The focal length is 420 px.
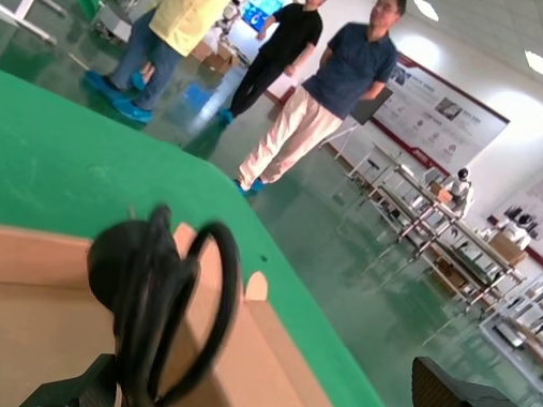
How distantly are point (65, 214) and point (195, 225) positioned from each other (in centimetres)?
19.1

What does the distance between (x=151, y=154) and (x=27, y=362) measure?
424 millimetres

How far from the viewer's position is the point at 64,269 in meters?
0.32

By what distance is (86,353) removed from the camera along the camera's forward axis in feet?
1.00

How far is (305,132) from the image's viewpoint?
2.94 metres

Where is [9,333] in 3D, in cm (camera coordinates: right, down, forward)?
(-17.7, 8.8, 27.5)

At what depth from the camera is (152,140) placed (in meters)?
0.69

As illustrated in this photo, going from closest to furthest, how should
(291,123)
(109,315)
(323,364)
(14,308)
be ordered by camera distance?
(14,308) < (109,315) < (323,364) < (291,123)

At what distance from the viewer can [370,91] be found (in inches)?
109.06

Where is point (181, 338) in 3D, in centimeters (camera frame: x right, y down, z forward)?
(-7.2, 10.8, 33.2)

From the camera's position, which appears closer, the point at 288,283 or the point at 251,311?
the point at 251,311

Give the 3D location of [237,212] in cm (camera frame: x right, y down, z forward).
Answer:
(-5.8, 1.5, 70.4)

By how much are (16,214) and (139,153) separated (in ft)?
0.89

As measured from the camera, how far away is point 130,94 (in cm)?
278.2

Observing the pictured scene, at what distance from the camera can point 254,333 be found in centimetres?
44.2

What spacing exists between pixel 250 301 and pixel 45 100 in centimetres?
39.7

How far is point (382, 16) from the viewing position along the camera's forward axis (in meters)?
2.54

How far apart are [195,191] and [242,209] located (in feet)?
0.33

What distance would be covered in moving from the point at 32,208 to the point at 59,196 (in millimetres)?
43

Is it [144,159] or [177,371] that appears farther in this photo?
[144,159]

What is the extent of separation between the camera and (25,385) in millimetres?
258

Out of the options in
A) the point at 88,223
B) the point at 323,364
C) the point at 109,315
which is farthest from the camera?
the point at 323,364

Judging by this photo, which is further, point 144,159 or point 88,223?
point 144,159
